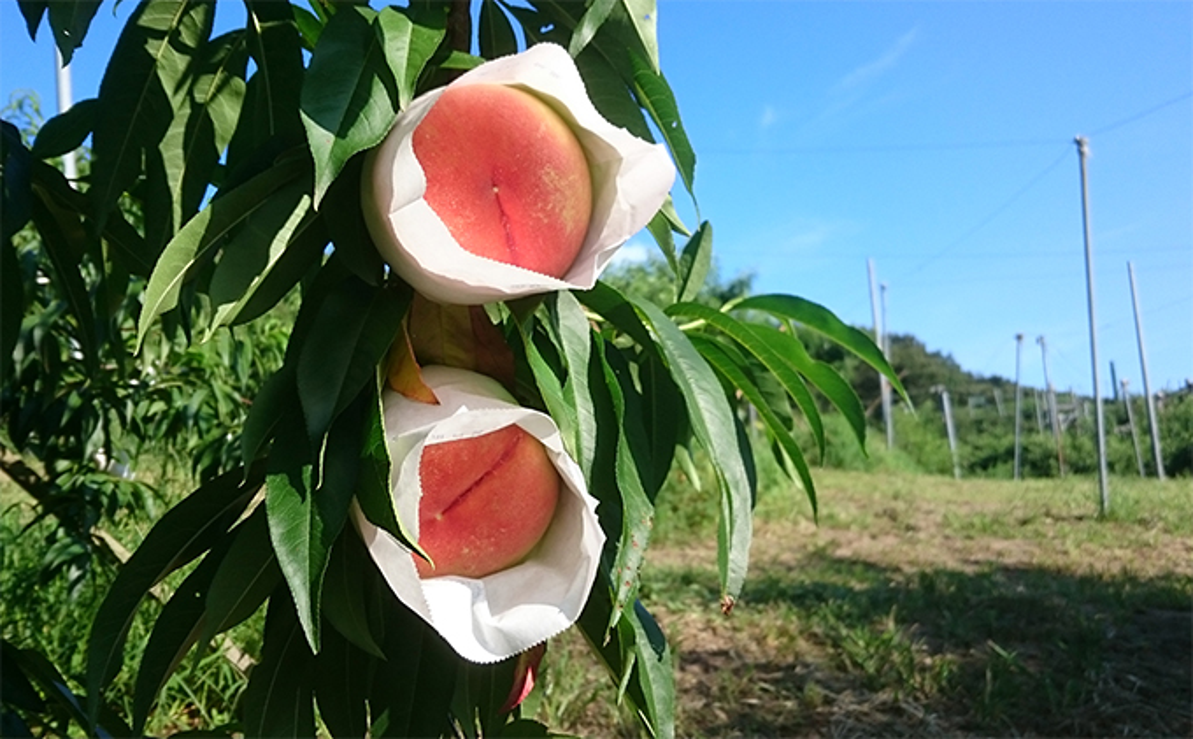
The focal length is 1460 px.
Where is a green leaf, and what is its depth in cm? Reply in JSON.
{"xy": [714, 444], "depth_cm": 60.5}
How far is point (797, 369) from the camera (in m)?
0.664
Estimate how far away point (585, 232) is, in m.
0.595
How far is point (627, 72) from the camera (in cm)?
62.2
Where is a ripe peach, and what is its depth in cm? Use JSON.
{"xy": [506, 176], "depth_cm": 59.0}
